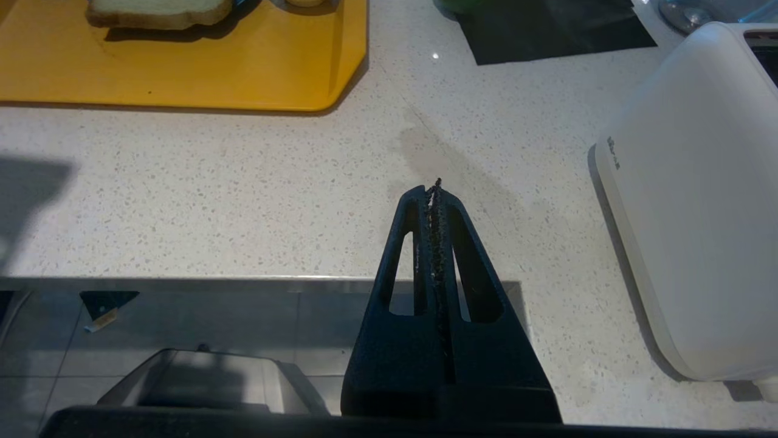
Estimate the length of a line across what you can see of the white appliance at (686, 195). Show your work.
Actual size ≈ 24.3 cm
Edge pixels: (686, 38), (686, 376)
Size in the image = 376 − 38 = 338 px
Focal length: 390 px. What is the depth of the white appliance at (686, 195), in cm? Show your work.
Distance from the camera = focal length × actual size ÷ size in the image = 390 × 24.3 ÷ 338 = 28.0 cm
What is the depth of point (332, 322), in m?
1.159
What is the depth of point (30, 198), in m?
0.337
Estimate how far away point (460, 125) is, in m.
0.413
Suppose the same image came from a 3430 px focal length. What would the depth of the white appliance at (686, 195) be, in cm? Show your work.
Distance from the camera = focal length × actual size ÷ size in the image = 3430 × 24.3 ÷ 338 = 246.6 cm
